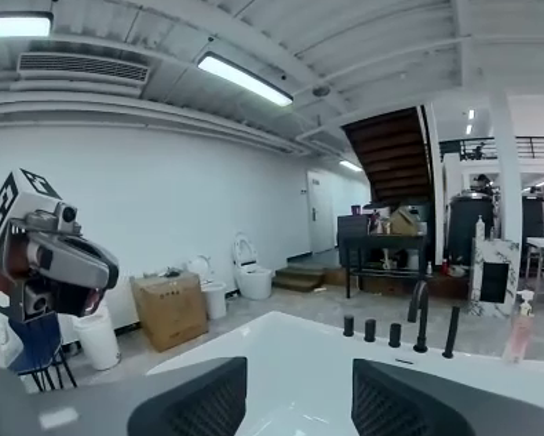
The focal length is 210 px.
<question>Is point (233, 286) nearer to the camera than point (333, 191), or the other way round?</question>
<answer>point (233, 286)</answer>
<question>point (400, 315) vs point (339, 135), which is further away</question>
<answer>point (339, 135)</answer>
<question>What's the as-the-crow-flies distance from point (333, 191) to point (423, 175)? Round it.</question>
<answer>roughly 2.6 meters</answer>
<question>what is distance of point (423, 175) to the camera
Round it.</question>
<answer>roughly 3.6 meters</answer>
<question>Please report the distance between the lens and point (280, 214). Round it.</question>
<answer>roughly 4.2 meters</answer>
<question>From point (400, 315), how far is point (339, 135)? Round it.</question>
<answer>roughly 3.4 meters</answer>
